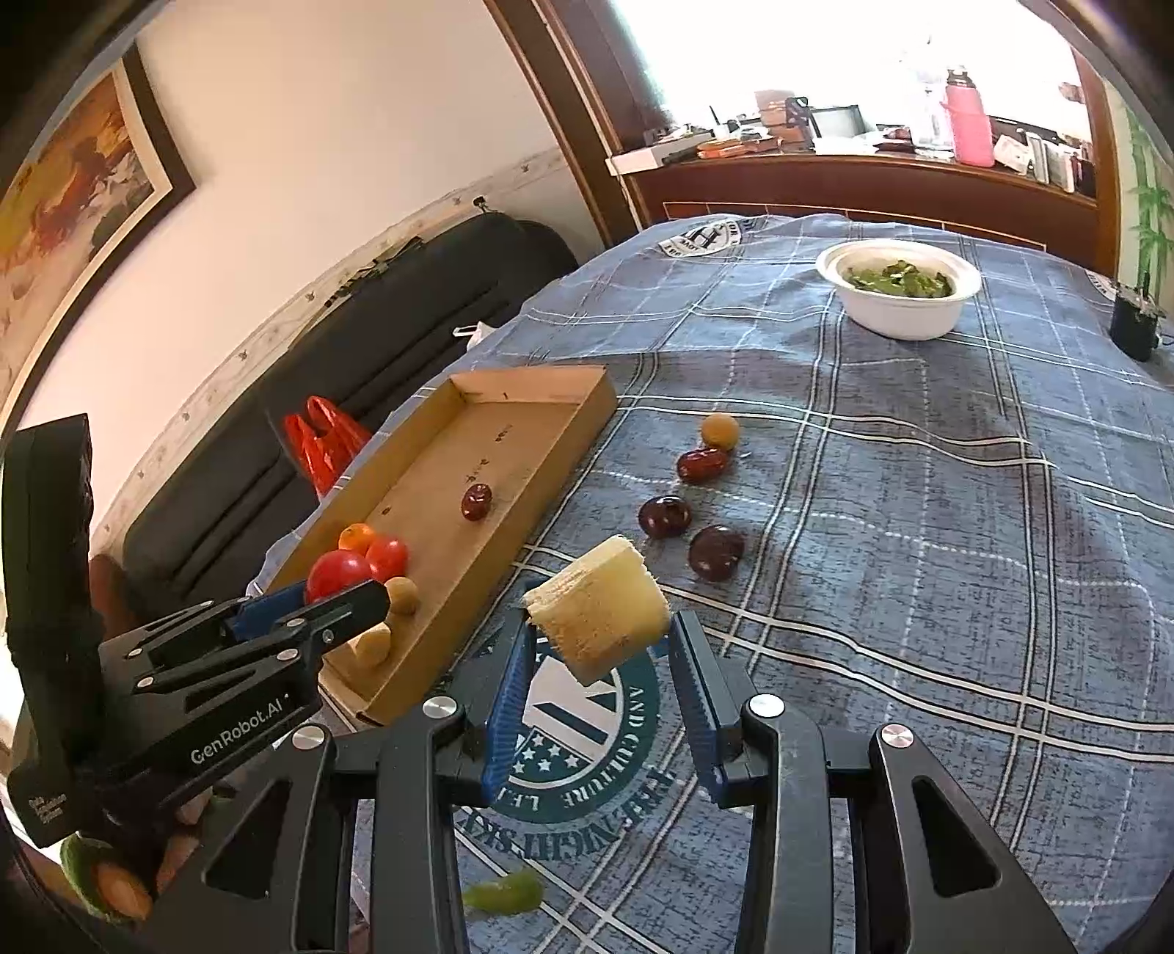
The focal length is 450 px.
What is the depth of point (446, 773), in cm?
6.4
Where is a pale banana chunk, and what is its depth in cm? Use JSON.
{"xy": [599, 615], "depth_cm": 11.2}
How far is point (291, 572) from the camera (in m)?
0.334
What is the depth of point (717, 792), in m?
0.067
